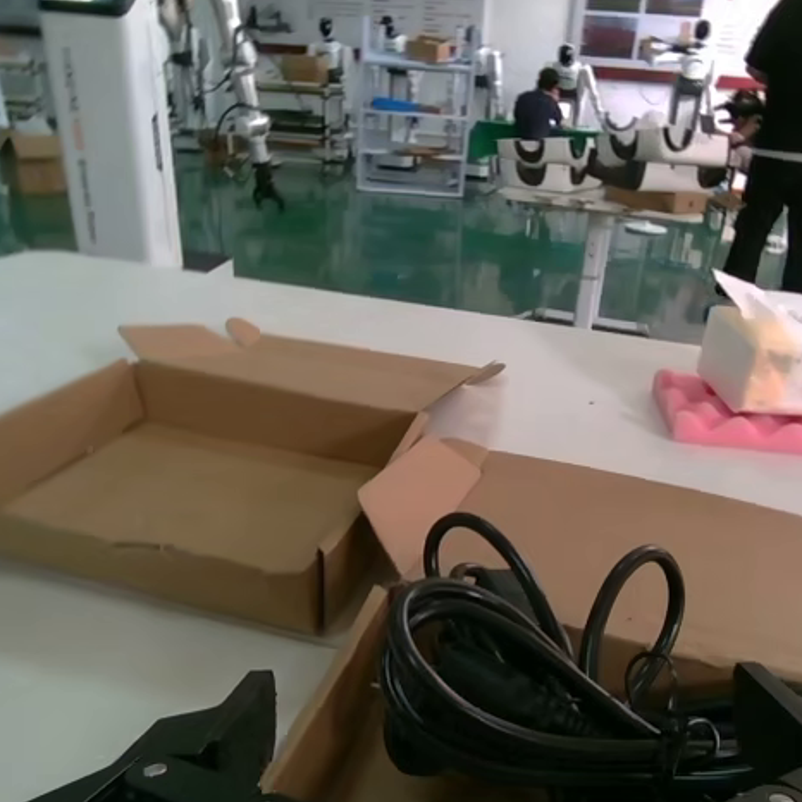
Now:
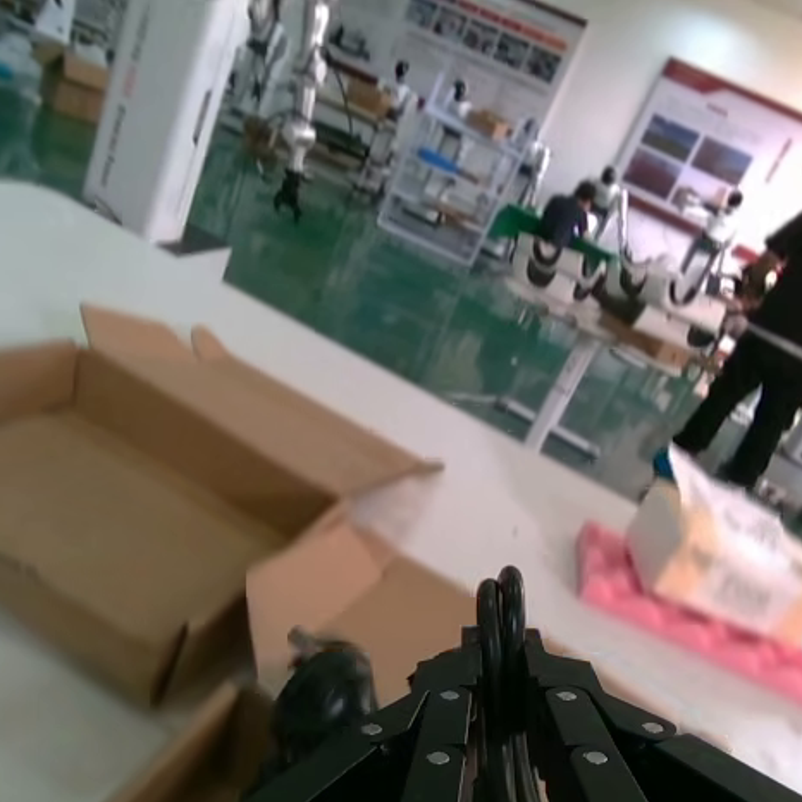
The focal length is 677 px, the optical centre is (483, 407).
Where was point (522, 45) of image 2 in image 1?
out of view
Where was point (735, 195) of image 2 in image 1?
[701, 25]
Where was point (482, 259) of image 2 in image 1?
[470, 185]
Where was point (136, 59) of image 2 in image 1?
[76, 109]
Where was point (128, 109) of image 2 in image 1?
[87, 160]
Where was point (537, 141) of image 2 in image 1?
[483, 48]
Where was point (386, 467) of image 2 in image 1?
[449, 382]
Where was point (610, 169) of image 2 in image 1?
[565, 48]
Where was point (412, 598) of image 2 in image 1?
[515, 481]
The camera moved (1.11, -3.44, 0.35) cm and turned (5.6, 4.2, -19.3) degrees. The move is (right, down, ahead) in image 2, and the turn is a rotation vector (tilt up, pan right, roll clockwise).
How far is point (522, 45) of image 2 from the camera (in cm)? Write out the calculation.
In image 1: out of view, so can't triangulate
Estimated depth ≈ 629.9 cm
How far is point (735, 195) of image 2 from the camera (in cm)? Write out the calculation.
In image 1: (701, 25)
Lens distortion: small
Corrected for the turn = (701, 25) rotated by (-5.6, -4.2, 19.3) degrees = (735, 193)
Shift in y = 193 − 195 = -2 px, too small to triangulate
Estimated depth ≈ 560.1 cm
